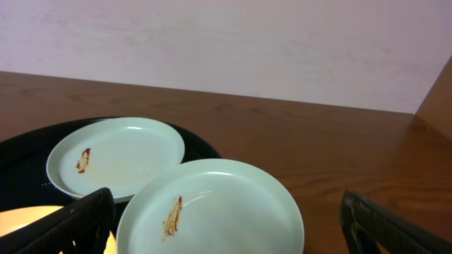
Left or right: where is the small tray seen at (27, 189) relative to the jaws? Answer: left
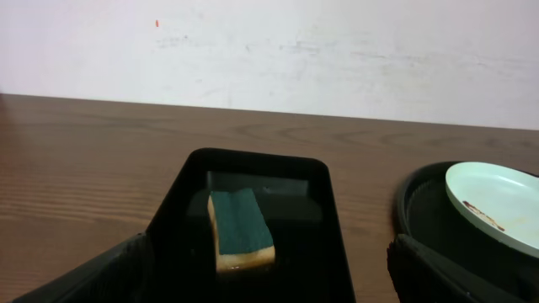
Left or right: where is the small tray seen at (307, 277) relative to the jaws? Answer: right
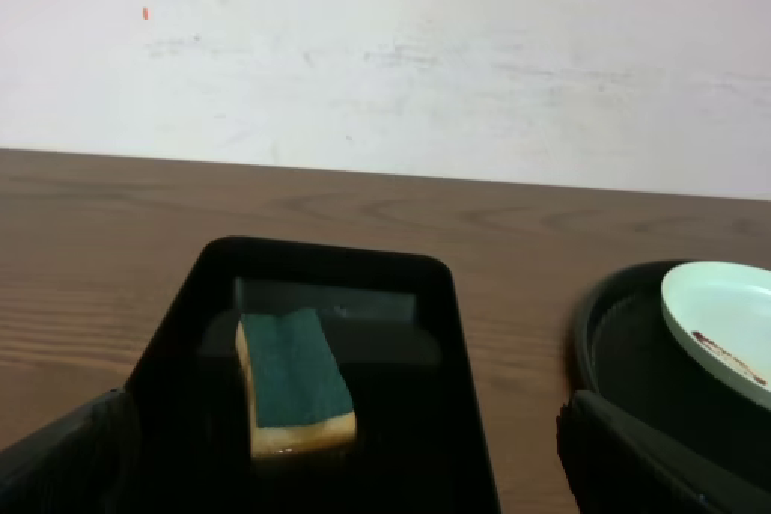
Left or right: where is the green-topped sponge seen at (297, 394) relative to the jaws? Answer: left
